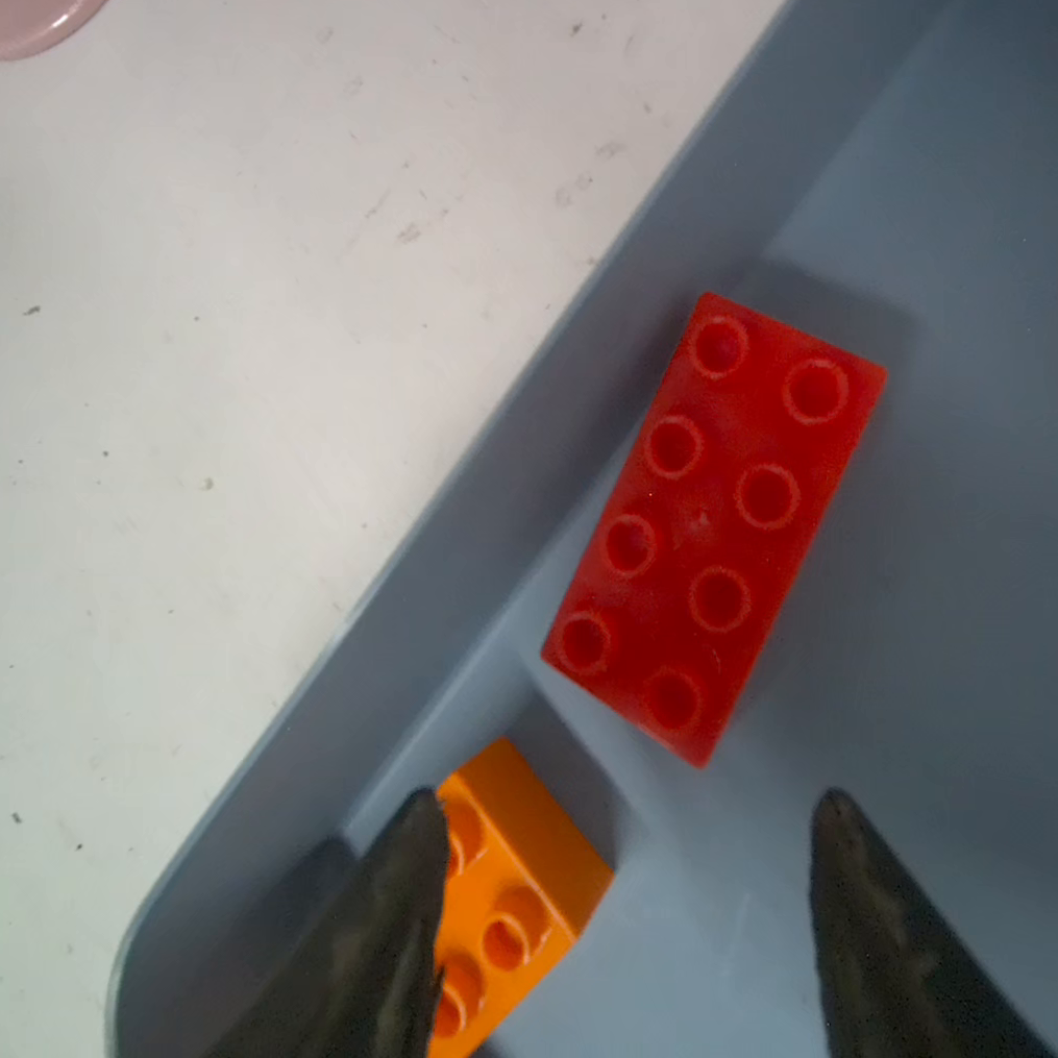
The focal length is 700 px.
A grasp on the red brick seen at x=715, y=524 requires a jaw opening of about 31 millimeters.
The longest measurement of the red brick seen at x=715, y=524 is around 64 millimeters.
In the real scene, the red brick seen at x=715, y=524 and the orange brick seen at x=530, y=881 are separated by 62 millimeters, point to point.
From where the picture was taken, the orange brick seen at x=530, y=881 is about 115 millimeters away.
